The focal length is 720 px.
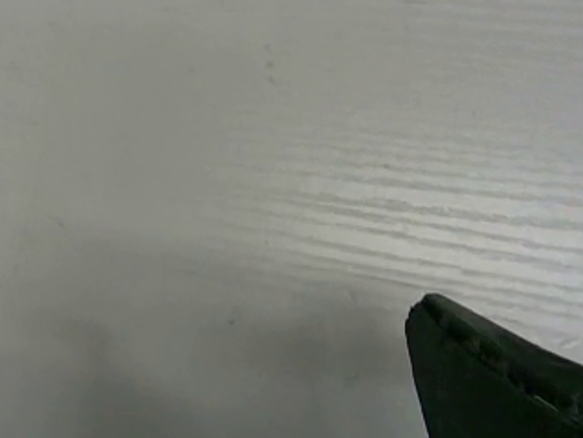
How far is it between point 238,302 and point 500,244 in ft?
0.254

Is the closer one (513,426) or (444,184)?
(513,426)

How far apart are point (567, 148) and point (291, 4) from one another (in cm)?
9.1

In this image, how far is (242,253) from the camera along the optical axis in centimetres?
21.8

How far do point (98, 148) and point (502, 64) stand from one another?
12.5 centimetres

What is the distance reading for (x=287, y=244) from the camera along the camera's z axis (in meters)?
0.217

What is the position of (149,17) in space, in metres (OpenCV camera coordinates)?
(-0.046, -0.065, 0.226)

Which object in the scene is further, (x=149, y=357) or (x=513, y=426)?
(x=149, y=357)

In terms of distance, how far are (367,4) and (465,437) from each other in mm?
141

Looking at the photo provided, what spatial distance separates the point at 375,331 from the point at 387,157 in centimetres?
5.1

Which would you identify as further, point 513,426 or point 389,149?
point 389,149

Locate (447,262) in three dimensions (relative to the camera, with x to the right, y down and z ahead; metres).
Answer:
(0.044, 0.012, 0.214)

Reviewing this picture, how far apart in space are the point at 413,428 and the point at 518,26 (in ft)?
0.396

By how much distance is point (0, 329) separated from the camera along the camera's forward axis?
0.221 m

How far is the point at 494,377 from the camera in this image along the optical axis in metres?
0.111

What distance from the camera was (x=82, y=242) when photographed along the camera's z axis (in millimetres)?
221

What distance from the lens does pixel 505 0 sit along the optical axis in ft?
0.717

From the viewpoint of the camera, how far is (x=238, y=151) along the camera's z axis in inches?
8.68

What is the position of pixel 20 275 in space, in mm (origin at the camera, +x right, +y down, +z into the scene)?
(-87, 18, 222)

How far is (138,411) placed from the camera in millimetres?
216

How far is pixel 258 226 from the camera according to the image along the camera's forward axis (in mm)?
218
